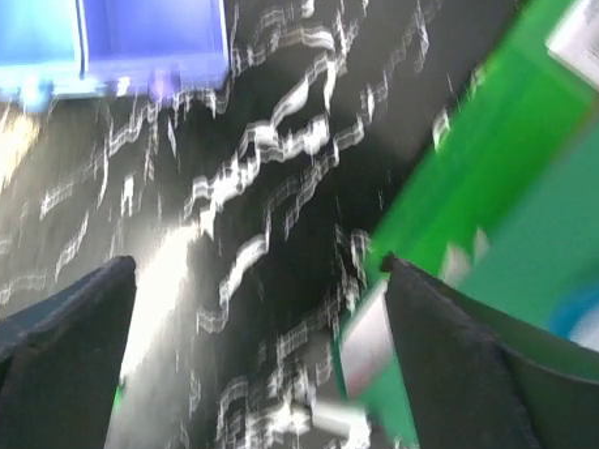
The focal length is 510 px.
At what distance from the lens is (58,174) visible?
32.5 centimetres

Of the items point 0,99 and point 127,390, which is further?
point 127,390

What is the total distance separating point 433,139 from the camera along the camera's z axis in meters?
0.360

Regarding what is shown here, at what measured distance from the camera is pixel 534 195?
27.0 cm

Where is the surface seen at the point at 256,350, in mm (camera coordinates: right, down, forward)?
(-31, 89, 364)

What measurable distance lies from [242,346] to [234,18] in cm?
22.3

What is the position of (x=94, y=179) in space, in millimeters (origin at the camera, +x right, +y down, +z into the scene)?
(-136, -30, 329)

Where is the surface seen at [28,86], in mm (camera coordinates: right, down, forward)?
(-142, -72, 253)

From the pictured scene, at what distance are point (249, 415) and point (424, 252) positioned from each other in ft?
0.557

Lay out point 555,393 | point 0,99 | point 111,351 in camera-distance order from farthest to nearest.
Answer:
point 0,99, point 111,351, point 555,393

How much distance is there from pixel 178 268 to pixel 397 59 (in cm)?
20.6

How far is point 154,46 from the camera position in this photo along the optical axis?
12.69 inches

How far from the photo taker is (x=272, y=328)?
36.3 centimetres

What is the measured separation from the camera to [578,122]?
362 millimetres

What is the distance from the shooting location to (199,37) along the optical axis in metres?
0.326

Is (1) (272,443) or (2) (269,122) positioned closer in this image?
(2) (269,122)

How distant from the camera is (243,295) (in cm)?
35.6

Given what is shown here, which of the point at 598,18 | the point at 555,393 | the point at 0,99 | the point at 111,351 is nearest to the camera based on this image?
the point at 555,393

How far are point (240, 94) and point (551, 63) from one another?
211mm

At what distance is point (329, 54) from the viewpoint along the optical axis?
1.117ft

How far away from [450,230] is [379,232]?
0.049 meters

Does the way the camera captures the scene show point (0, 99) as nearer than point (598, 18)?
Yes

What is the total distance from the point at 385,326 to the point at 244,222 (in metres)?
0.122
